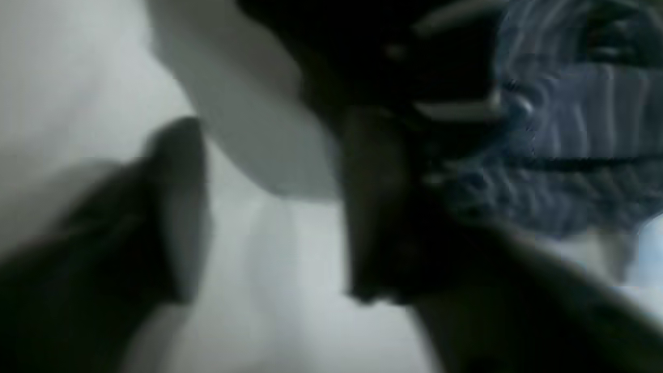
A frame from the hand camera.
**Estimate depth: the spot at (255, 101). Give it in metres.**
Depth: 0.145 m.

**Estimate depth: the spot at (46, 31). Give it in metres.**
Depth: 0.105 m.

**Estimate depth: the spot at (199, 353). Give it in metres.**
Depth: 0.132 m.

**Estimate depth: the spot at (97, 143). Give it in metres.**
Depth: 0.113 m.

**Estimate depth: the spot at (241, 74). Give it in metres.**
Depth: 0.141 m.

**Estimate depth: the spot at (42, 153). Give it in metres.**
Depth: 0.105 m.

